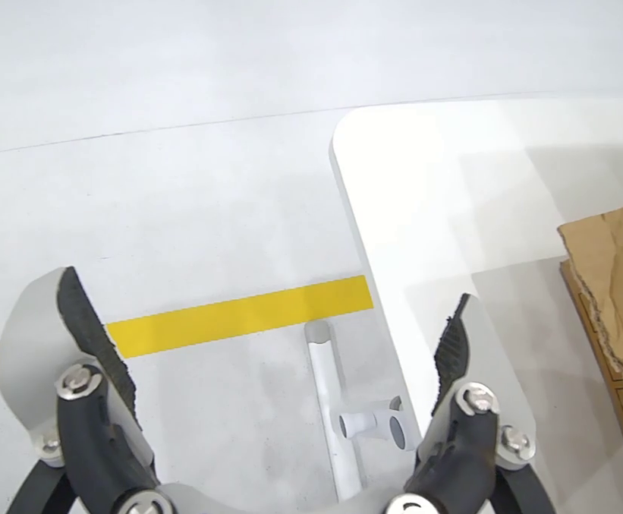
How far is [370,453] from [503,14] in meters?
1.90

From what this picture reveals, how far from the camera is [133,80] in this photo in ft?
3.92

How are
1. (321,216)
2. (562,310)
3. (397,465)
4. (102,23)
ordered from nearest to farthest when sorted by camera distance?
(562,310) → (397,465) → (321,216) → (102,23)

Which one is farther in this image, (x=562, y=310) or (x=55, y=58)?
(x=55, y=58)

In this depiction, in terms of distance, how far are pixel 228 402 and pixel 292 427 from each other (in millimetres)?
165

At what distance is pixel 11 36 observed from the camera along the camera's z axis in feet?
3.91

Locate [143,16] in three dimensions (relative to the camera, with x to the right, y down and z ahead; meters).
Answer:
(-0.626, -0.902, 1.328)

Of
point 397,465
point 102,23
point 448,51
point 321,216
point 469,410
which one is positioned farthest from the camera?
point 448,51

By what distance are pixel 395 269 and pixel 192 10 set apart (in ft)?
5.04

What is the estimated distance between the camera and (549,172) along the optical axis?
1.215 ft

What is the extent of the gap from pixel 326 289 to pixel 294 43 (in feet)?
3.18

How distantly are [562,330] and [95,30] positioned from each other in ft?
5.35

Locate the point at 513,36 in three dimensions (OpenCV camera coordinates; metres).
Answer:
(0.862, -0.940, 1.642)

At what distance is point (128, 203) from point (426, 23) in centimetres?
139.5

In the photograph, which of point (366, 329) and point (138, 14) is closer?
point (366, 329)

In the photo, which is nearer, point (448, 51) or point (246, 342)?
point (246, 342)

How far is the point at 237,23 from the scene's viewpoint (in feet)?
4.54

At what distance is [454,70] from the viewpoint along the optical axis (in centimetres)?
147.3

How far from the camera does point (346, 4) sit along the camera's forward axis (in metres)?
1.53

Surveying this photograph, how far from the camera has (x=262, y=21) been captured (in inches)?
55.55

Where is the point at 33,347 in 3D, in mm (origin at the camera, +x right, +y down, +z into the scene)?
(-67, 22, 80)

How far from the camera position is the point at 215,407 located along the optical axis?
82.5 cm

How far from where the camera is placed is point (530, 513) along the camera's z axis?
2.94 inches
